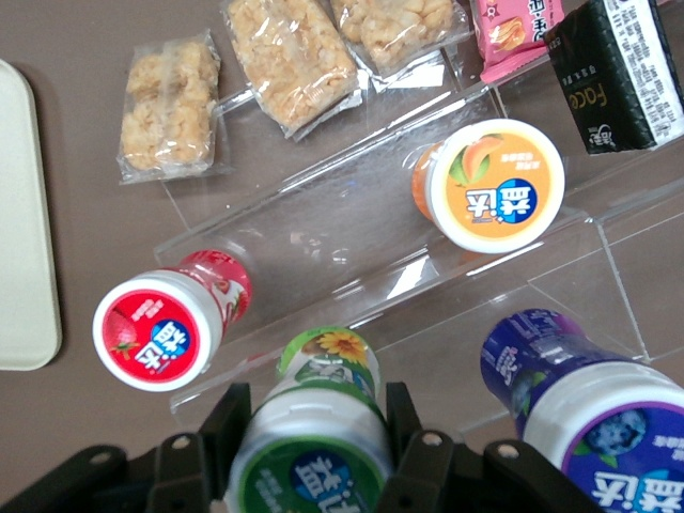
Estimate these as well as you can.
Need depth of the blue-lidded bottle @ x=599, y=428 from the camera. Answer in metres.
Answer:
0.115 m
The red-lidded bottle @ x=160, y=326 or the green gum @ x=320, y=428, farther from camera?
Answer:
the red-lidded bottle
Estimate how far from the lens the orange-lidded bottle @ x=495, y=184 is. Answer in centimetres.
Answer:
16.4 cm
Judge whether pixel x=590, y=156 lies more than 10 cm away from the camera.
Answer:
yes
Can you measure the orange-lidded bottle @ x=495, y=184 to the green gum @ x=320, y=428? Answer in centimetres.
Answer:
11.3 cm
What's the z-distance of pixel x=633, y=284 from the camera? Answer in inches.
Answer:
13.2 in
